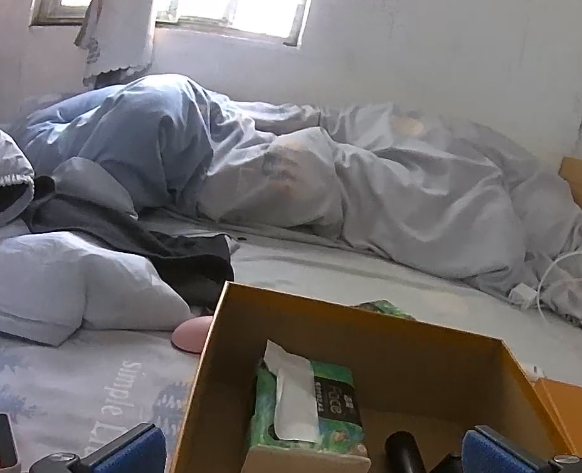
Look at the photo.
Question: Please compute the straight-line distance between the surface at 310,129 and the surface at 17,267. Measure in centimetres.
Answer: 79 centimetres

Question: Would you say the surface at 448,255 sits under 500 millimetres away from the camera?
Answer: No

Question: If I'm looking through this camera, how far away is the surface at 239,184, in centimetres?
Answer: 94 centimetres

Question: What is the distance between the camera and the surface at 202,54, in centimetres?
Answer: 134 centimetres

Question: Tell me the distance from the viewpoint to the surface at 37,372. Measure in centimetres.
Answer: 39 centimetres

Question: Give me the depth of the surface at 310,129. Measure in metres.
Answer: 1.11 metres

